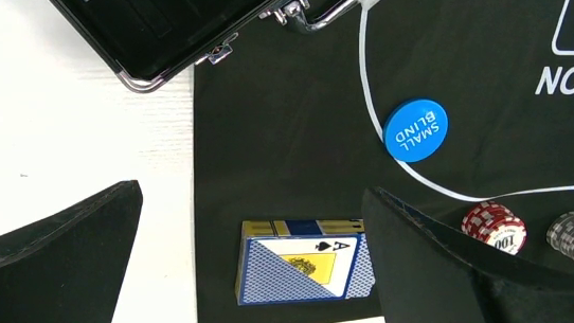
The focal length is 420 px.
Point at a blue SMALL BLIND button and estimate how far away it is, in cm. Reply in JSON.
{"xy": [417, 129], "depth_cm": 30.8}
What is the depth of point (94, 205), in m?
0.117
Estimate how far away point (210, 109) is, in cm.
27.5
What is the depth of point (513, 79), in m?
0.312
